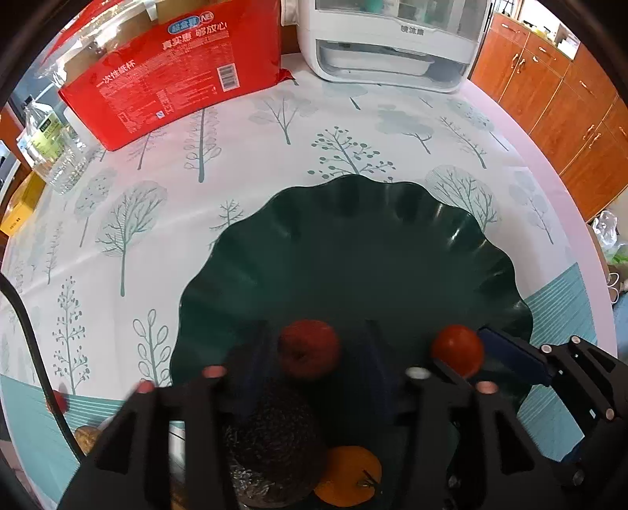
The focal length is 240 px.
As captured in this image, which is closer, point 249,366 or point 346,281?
point 249,366

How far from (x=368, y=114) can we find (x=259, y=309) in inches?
9.39

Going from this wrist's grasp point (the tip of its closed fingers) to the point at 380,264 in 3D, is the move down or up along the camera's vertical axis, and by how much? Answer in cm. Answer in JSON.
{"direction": "up", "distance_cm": 3.6}

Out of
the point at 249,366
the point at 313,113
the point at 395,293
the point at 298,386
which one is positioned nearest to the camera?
the point at 249,366

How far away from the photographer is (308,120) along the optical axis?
0.745ft

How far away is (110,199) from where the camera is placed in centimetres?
19.9

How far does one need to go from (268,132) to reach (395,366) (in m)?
0.237

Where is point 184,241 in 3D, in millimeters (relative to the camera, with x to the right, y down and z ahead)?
(-104, -20, 175)

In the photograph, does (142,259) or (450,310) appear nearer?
(450,310)

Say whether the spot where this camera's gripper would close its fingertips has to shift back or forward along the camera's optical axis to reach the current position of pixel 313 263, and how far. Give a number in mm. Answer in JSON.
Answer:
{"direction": "forward", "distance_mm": 25}

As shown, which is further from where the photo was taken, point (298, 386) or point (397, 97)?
point (397, 97)

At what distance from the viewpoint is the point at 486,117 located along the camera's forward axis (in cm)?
25.3

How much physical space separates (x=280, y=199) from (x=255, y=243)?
0.034 metres

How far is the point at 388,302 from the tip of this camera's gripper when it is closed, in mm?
53

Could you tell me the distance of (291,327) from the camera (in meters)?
0.120

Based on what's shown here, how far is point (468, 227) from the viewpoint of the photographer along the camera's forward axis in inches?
5.87

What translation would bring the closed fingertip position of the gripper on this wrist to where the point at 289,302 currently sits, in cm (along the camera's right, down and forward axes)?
(-1.4, -1.2, 1.8)

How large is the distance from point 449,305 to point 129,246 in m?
0.267

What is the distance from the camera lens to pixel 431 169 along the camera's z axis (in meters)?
0.200

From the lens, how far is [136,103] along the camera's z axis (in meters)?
0.186

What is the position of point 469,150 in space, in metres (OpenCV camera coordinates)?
(0.184, -0.135, 0.215)

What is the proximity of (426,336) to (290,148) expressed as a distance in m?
0.196

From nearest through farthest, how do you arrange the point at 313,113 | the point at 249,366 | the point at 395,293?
the point at 249,366 < the point at 395,293 < the point at 313,113

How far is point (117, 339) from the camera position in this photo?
14.5 centimetres

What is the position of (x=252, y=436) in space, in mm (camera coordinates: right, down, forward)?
(-25, 70, 79)

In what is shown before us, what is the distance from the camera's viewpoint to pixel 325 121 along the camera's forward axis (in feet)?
0.742

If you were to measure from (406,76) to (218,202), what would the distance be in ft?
1.053
